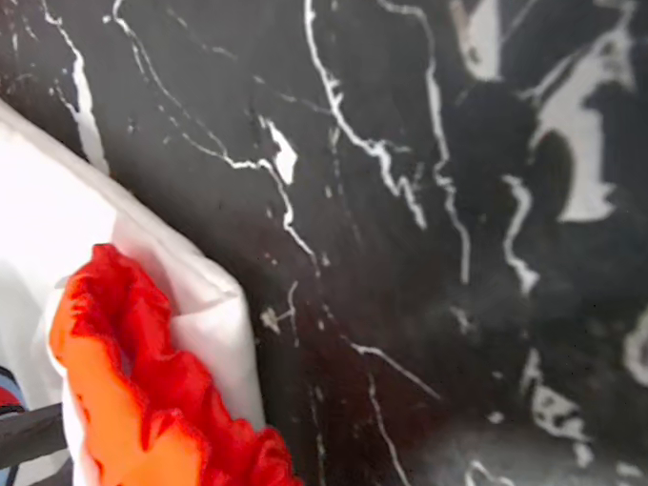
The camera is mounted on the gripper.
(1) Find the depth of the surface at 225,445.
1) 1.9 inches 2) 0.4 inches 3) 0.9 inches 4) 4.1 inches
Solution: 4
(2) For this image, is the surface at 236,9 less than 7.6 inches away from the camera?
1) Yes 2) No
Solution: 1
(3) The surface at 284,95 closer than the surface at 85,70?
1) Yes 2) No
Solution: 1
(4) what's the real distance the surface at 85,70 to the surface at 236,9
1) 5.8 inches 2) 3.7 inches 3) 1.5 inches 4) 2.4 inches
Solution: 4
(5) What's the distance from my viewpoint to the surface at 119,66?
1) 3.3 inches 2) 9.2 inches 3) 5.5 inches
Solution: 3
